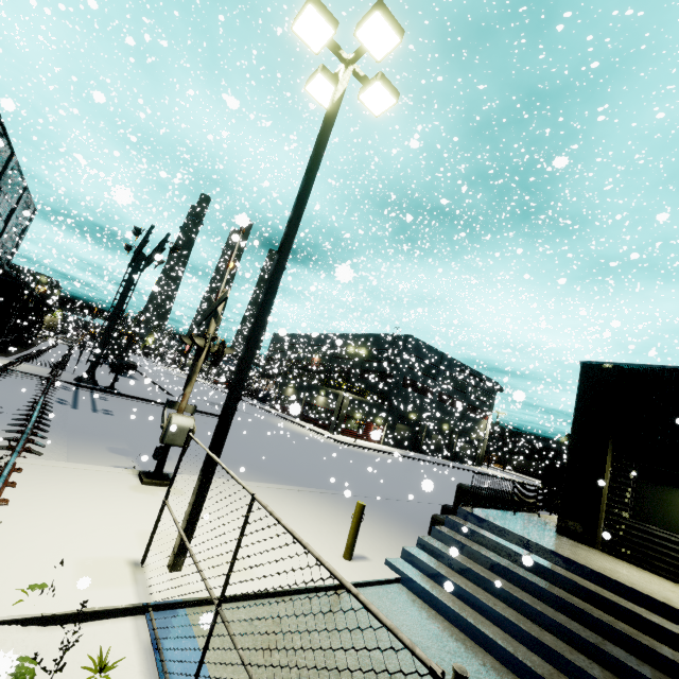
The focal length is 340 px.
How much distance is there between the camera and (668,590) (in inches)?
273

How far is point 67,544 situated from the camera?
500 centimetres

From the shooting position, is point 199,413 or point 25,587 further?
point 199,413

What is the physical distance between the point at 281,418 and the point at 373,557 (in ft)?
113

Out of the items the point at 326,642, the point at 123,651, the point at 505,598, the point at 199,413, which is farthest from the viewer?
the point at 199,413

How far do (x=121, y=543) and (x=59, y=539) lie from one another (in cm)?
83

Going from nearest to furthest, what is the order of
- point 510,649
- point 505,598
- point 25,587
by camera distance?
1. point 25,587
2. point 510,649
3. point 505,598

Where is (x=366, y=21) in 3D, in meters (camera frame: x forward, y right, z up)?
(6.07, 0.48, 5.69)

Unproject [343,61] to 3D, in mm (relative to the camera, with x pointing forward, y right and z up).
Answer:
(6918, 76, 5675)

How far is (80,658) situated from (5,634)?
0.78m

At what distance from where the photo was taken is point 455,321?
12.5 meters

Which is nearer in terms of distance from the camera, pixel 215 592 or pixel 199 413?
pixel 215 592

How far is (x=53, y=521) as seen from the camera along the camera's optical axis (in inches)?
216

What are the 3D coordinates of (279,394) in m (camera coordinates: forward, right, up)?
(51.22, -9.04, -8.24)

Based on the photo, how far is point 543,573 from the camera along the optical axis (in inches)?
276

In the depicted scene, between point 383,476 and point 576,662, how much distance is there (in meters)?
16.2

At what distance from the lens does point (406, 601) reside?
6.54m

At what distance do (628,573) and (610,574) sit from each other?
3.42 ft

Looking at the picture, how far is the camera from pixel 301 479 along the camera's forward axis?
14.4 meters

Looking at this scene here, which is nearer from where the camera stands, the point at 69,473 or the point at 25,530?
the point at 25,530

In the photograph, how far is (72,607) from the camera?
12.8 ft

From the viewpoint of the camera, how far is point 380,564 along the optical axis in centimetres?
750

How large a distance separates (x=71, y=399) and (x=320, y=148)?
17.6 meters
